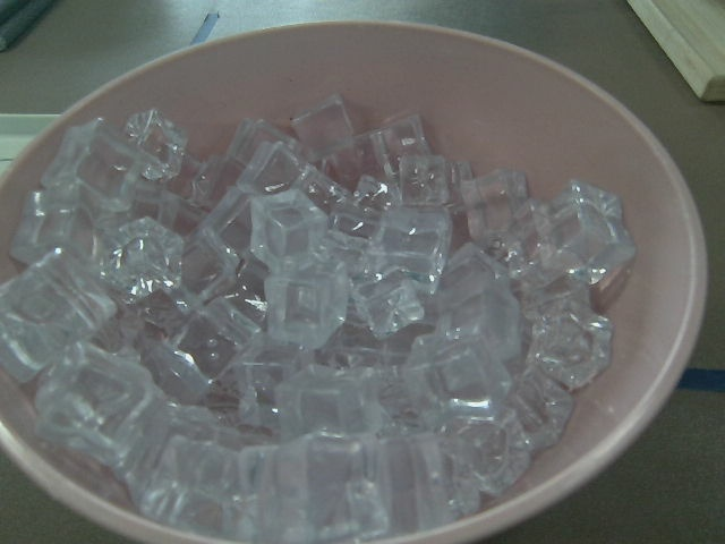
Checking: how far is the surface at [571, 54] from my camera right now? 15.1 inches.
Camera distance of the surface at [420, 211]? 8.0 inches.
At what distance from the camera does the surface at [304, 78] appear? 9.0 inches.
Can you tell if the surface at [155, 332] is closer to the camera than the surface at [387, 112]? Yes.
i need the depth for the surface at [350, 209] 8.4 inches.
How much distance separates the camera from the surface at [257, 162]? 8.3 inches.
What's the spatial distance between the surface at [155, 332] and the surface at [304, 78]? 4.9 inches.
